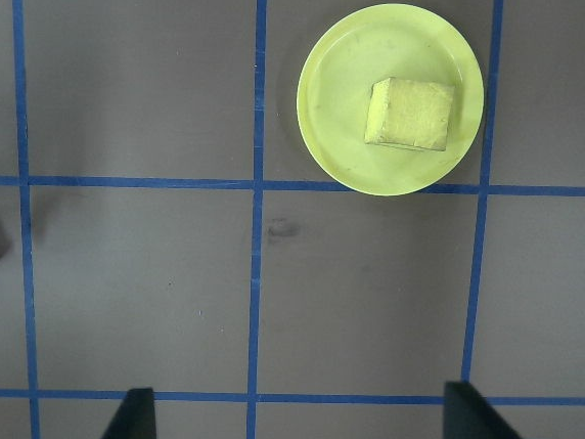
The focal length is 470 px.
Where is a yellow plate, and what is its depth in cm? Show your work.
Pixel: (386, 40)
Edges: (390, 4), (390, 194)
Size in the image = 194 - 4 = 190 px
Physical size ~ 18.5 cm
Depth = focal length * physical size / size in the image = 470 * 18.5 / 190 = 45.8 cm
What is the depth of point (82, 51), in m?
0.475
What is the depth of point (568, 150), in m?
0.493
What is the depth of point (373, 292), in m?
0.515
